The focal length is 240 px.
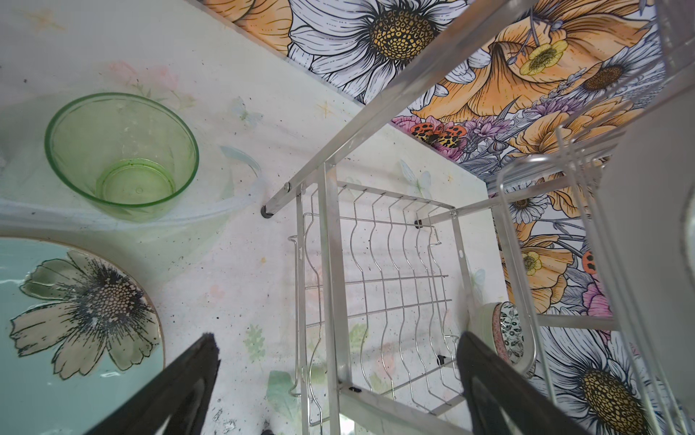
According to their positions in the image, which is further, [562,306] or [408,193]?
[562,306]

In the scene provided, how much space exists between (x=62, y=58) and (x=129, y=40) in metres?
0.066

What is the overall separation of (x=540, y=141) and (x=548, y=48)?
0.280 m

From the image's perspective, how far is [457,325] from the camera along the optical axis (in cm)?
48.1

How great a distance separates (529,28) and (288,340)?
1.812 ft

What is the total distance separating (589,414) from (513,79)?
0.681m

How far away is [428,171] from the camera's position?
1.881 ft

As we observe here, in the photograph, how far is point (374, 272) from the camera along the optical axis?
0.394 meters

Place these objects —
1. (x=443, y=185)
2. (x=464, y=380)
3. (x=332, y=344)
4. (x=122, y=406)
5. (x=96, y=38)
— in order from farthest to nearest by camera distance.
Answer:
(x=443, y=185) → (x=96, y=38) → (x=332, y=344) → (x=464, y=380) → (x=122, y=406)

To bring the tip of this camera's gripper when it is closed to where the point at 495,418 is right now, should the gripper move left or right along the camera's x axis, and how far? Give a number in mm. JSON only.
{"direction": "right", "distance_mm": 52}

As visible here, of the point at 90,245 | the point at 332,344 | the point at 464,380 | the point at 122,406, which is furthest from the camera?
the point at 90,245

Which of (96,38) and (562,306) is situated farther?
(562,306)

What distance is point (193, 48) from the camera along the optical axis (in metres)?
0.321

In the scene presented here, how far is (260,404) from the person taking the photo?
0.255 meters

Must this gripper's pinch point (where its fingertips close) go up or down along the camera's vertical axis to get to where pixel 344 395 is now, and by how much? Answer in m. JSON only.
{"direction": "down", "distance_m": 0.051}

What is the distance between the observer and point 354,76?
46.9cm

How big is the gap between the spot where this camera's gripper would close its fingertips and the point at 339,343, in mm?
72

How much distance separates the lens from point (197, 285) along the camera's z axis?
25.2cm

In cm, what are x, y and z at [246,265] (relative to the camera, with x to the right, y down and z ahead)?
(-10.8, 6.0, 28.4)

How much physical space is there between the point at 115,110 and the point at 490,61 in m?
0.532

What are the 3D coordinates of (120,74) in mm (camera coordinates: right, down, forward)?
(-236, -136, 263)

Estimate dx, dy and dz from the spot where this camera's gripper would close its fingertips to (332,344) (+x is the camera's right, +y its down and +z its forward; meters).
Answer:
(-0.004, 0.031, 0.064)

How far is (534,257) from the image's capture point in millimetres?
670

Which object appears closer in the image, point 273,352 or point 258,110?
point 273,352

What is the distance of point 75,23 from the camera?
0.828ft

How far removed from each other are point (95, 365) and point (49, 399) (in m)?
0.028

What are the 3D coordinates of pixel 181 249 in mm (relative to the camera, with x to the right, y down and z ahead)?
(-162, 38, 252)
